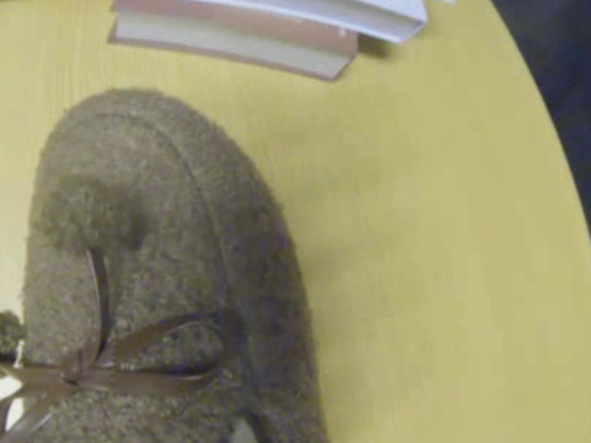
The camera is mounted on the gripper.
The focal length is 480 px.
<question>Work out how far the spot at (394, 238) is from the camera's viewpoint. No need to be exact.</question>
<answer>0.32 meters</answer>
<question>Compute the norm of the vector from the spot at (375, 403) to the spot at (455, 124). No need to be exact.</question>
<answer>0.26 meters</answer>
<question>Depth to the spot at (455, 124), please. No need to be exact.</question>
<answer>0.37 meters</answer>
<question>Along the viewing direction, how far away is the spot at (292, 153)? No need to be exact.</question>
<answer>0.31 meters</answer>
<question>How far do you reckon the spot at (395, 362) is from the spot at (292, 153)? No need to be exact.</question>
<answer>0.17 meters</answer>
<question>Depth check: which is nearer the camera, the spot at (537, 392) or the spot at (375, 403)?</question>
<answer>the spot at (375, 403)</answer>
